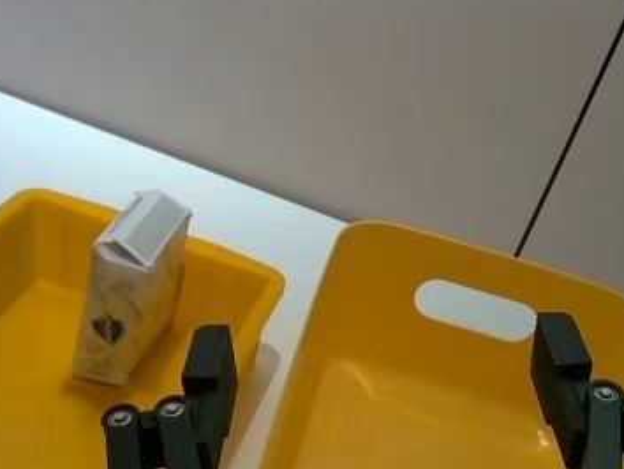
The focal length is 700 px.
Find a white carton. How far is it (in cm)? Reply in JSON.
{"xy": [136, 254], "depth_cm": 36.2}
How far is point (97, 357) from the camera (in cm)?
40.2
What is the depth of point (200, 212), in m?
0.599
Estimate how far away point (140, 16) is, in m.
0.598
